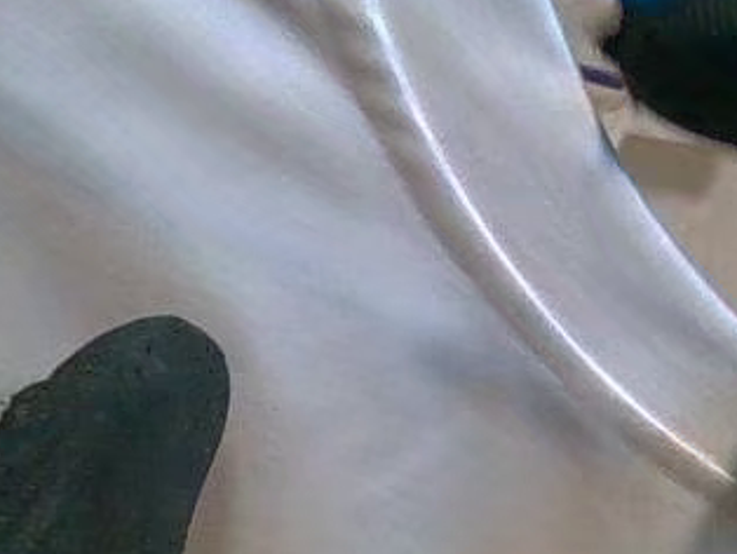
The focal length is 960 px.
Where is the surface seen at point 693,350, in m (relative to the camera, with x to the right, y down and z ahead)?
(0.040, 0.009, 0.113)

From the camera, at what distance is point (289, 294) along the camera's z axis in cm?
12.3

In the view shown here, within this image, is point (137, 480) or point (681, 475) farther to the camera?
point (681, 475)

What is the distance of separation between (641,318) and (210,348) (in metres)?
0.053

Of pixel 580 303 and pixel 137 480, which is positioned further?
pixel 580 303

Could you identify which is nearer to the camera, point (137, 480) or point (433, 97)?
point (137, 480)

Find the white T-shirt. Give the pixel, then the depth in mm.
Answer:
(153,88), 120 mm

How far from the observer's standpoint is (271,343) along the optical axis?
125 mm

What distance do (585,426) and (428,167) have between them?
40mm

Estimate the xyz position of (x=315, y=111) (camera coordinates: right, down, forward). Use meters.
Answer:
(-0.006, -0.020, 0.117)

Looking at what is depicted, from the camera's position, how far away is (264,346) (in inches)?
4.92

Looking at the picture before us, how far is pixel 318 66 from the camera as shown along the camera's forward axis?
11.4cm

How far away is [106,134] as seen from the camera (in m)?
0.123

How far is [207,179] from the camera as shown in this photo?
12.3 cm

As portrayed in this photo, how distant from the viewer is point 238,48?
116 mm

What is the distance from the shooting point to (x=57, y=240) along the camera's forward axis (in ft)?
0.417

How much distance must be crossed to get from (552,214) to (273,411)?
4.6 cm
